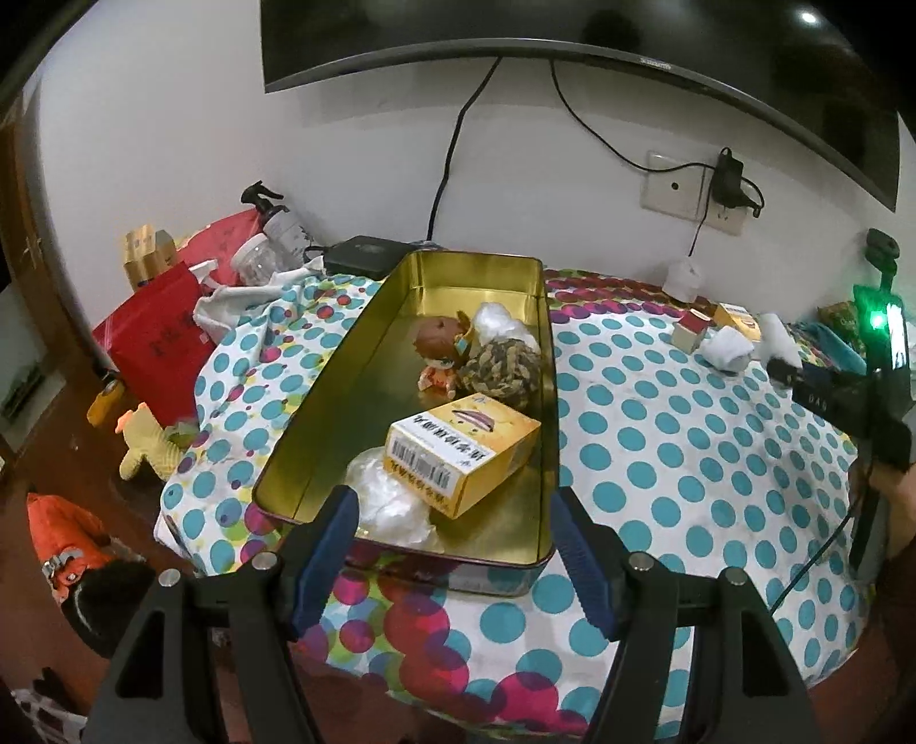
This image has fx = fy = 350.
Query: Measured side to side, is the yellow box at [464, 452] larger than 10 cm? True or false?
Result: false
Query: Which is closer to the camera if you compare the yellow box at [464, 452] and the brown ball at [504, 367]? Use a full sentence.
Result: From the camera's viewpoint, the closer of the yellow box at [464, 452] and the brown ball at [504, 367] is the yellow box.
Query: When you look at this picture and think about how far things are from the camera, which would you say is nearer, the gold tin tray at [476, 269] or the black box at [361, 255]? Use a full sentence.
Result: From the camera's viewpoint, the closer of the gold tin tray at [476, 269] and the black box at [361, 255] is the gold tin tray.
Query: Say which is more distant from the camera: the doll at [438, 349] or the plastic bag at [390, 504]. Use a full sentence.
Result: In terms of distance to the camera, between the doll at [438, 349] and the plastic bag at [390, 504] the larger belongs to the doll.
